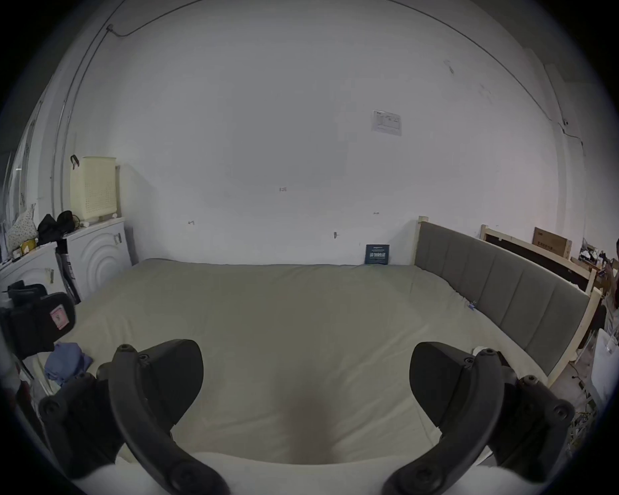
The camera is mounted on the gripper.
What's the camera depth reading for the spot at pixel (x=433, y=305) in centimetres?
67.2 centimeters
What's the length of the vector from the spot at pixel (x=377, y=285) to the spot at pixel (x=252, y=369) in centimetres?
70.7 centimeters
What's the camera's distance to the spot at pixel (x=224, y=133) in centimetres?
97.5 centimeters
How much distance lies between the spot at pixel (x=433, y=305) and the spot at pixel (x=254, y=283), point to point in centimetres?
83.7 centimeters
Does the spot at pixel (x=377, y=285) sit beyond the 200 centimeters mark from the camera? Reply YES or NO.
NO
